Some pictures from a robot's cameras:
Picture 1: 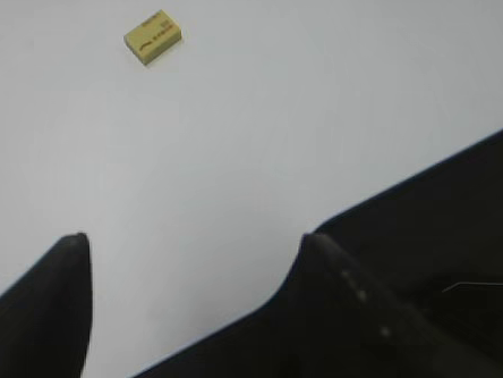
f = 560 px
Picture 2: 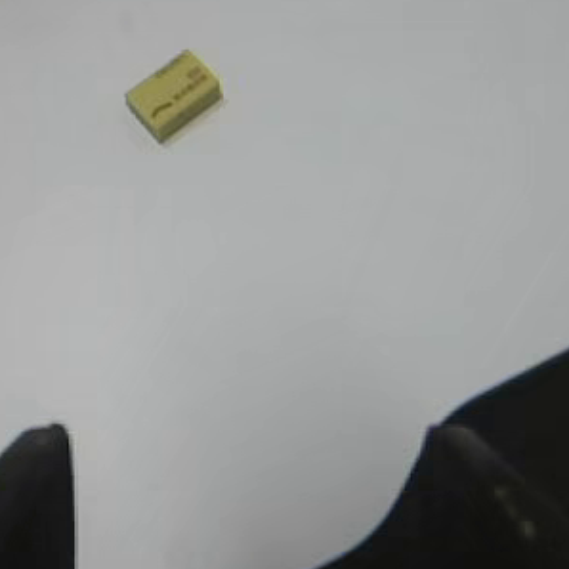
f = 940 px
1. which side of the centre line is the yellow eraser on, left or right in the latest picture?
left
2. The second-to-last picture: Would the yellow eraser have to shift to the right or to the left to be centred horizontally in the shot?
right
